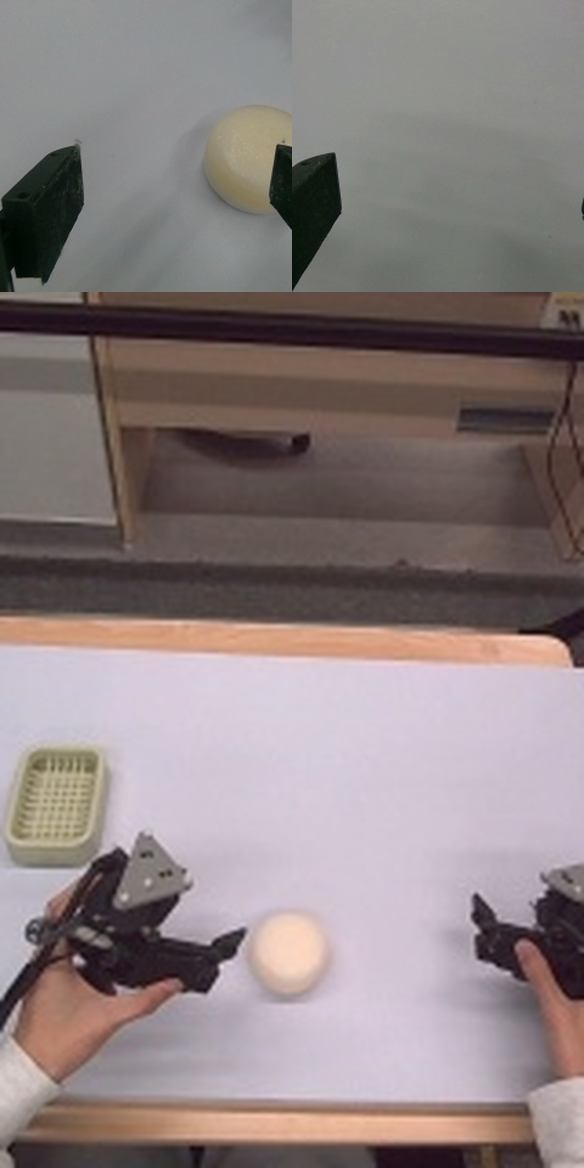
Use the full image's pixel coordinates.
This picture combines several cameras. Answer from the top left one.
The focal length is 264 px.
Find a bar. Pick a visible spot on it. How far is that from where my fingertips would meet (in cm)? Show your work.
Where the fingertips would meet: at (173, 161), depth ~ 11.2 cm
Bar: at (259, 157), depth ~ 14.4 cm
Forward = object depth - fingertip depth = 14.4 - 11.2 = 3.2 cm
Right of the fingertips ~ 5.0 cm
Down from the fingertips ~ 0.0 cm
Straight-line distance = sqrt(forward**2 + right**2 + down**2) = sqrt(3.2**2 + 5.0**2 + 0.0**2) = 5.9 cm
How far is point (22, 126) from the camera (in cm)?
20.1
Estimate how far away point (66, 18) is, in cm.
28.5
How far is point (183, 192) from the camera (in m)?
0.170
